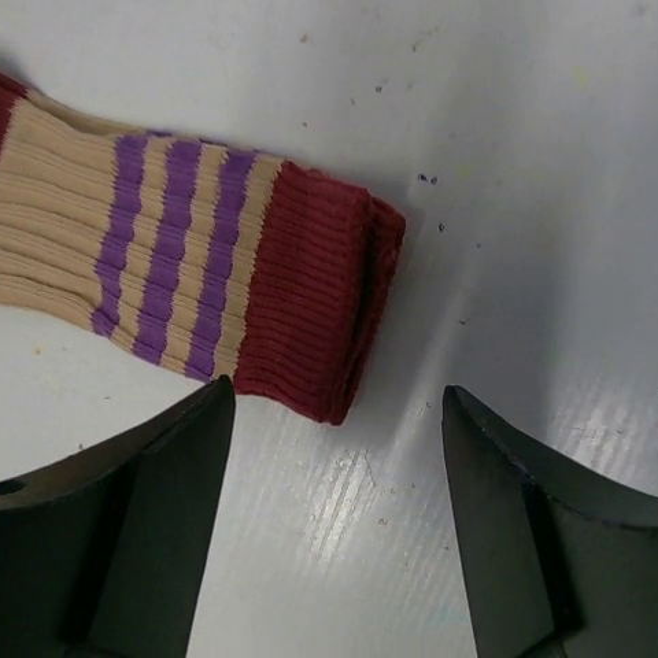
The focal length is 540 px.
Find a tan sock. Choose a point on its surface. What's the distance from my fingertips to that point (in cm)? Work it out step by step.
Where the fingertips would meet: at (337, 396), depth ≈ 14.9 cm
Tan sock: at (129, 247), depth ≈ 18.8 cm
Forward = object depth − fingertip depth = 18.8 − 14.9 = 3.9 cm
Right of the fingertips ≈ -7.5 cm
Down from the fingertips ≈ -4.8 cm
Total distance = √(forward² + right² + down²) = √(3.9² + (-7.5)² + (-4.8)²) = 9.7 cm
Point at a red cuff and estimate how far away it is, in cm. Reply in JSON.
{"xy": [313, 294], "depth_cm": 16.8}
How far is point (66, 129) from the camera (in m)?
0.192
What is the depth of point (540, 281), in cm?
16.4
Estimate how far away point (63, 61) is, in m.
0.203
